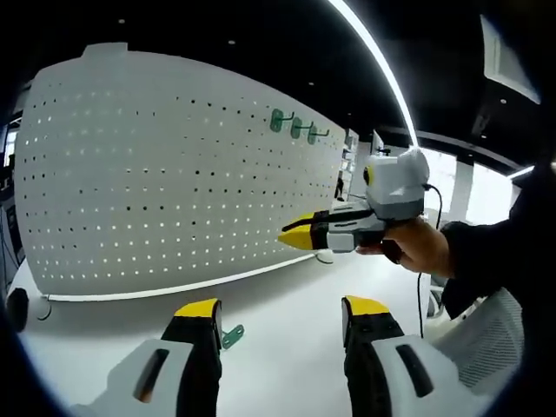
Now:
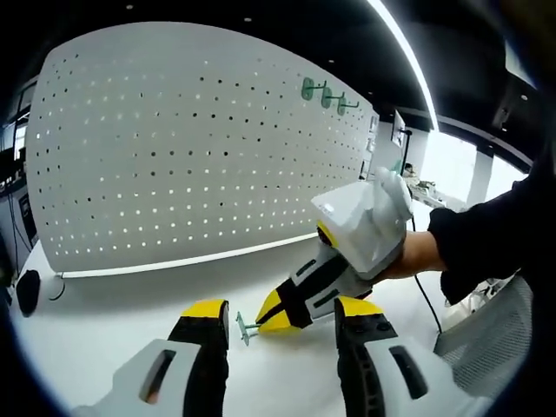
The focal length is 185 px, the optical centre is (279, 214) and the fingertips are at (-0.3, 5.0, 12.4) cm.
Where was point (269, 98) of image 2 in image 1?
[237, 133]
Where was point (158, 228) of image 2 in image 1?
[135, 259]
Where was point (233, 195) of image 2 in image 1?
[208, 230]
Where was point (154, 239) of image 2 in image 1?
[133, 269]
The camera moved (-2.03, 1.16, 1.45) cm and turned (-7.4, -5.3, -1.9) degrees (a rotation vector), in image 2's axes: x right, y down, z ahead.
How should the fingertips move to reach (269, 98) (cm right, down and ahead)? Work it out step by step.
Same point in image 1: (237, 133)
Lens distortion: too large to triangulate
Estimated depth ≈ 24.1 cm
Right of the camera ≈ -1.5 cm
Down from the camera ≈ -17.5 cm
Offset = (right, down, depth) - fingertips = (-1.5, -17.5, 24.1) - (-0.3, 5.0, 12.4) = (-1.2, -22.5, 11.7) cm
Between the fingers? no
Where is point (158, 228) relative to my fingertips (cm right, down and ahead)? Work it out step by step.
Same point in image 1: (135, 259)
Lens distortion: too large to triangulate
Estimated depth ≈ 22.4 cm
Right of the camera ≈ -17.4 cm
Down from the camera ≈ 2.0 cm
Offset = (right, down, depth) - fingertips = (-17.4, 2.0, 22.4) - (-0.3, 5.0, 12.4) = (-17.1, -3.0, 10.0) cm
Between the fingers? no
